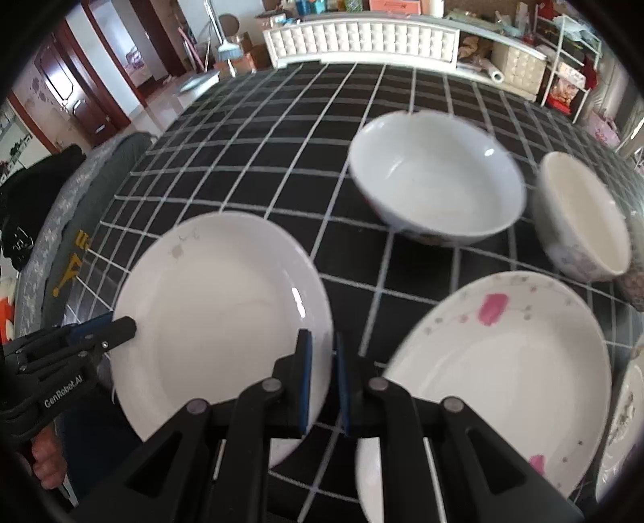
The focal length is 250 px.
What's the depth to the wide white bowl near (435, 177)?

0.159 m

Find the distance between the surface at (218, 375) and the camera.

0.144 m

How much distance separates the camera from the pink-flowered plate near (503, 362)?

0.115 m

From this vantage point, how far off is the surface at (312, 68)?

0.319 m

